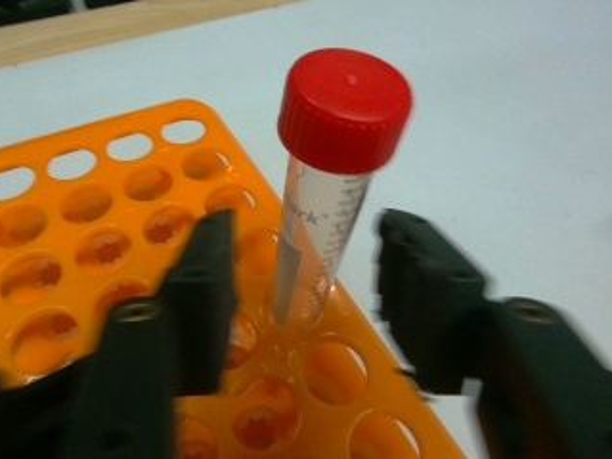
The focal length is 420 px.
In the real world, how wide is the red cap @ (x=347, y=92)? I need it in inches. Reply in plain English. A grasp on the red cap @ (x=347, y=92) requires a jaw opening of about 0.7 in.
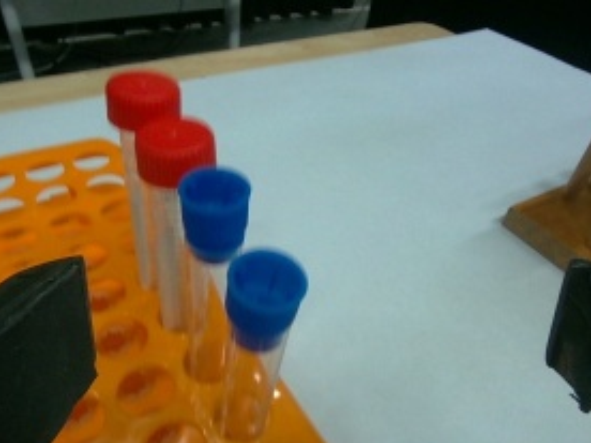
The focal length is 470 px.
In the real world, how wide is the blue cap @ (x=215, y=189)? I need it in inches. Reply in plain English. A grasp on the blue cap @ (x=215, y=189) requires a jaw opening of about 0.6 in.
